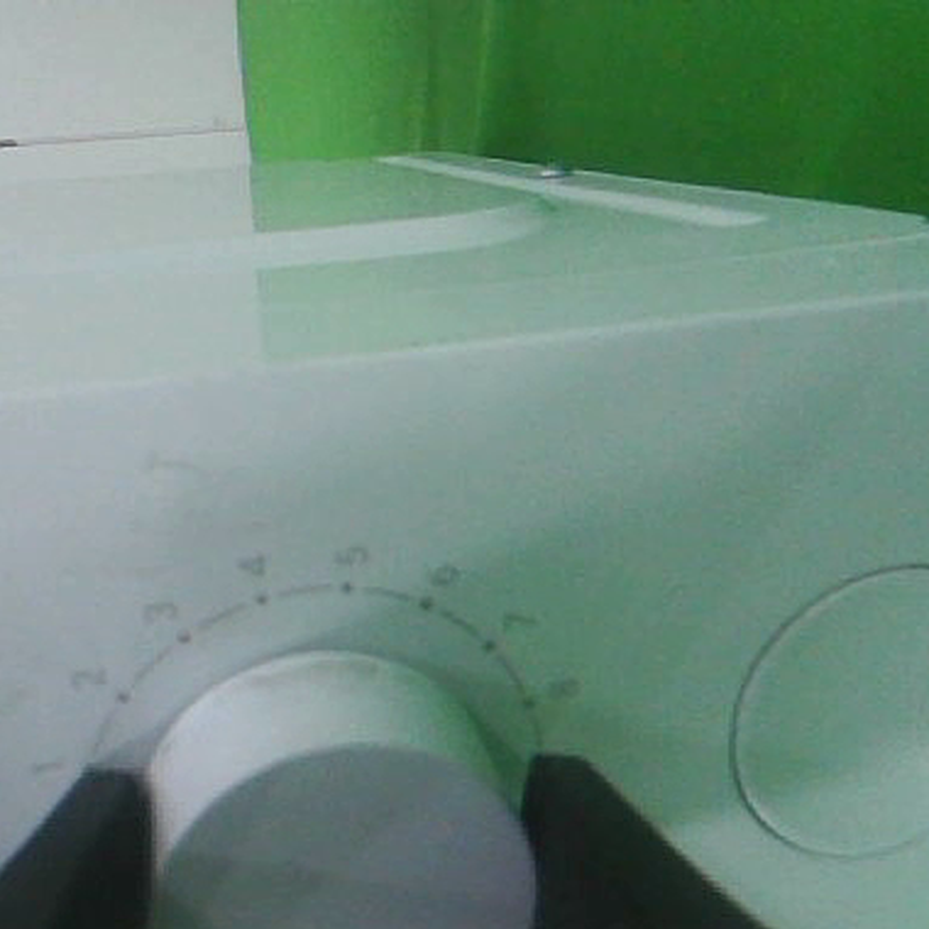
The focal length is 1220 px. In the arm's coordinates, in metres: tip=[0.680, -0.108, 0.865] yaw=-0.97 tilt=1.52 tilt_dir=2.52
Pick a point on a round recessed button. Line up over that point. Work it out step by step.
Round recessed button: at (883, 712)
Where the gripper would land: (312, 860)
Gap right in the picture ≈ -0.014 m, ignoring height (the point only appears right of the landing spot because of the viewpoint)
Gap up in the picture ≈ 0.003 m
Picture right, in the arm's axes = (cos(yaw), sin(yaw)) = (cos(-0.97), sin(-0.97)) = (0.565, -0.825)
Picture up, in the arm's axes = (-sin(yaw), cos(yaw)) = (0.825, 0.565)
Move = gap right × picture right + gap up × picture up = -0.014 × (0.565, -0.825) + 0.003 × (0.825, 0.565) = (-0.005, 0.013) m
New position = tip + move = (0.680, -0.108) + (-0.005, 0.013) = (0.675, -0.095) m
Length of the move = √((-0.005)² + 0.013²) = 0.014 m
Lined up to begin with (within 0.02 m)? 0.014 < 0.02, so yes
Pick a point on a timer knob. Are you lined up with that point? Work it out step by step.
Timer knob: at (323, 910)
Where the gripper would land: (312, 860)
Gap right in the picture ≈ 0.010 m
Gap up in the picture ≈ 0.008 m, ignoring height (the point only appears below the landing spot because of the viewpoint)
Picture right, in the arm's axes = (cos(yaw), sin(yaw)) = (cos(-0.97), sin(-0.97)) = (0.565, -0.825)
Picture up, in the arm's axes = (-sin(yaw), cos(yaw)) = (0.825, 0.565)
Move = gap right × picture right + gap up × picture up = 0.010 × (0.565, -0.825) + 0.008 × (0.825, 0.565) = (0.012, -0.004) m
New position = tip + move = (0.680, -0.108) + (0.012, -0.004) = (0.692, -0.112) m
Length of the move = √(0.012² + (-0.004)²) = 0.013 m
Lined up (within 0.02 m)? 0.013 < 0.02, so yes
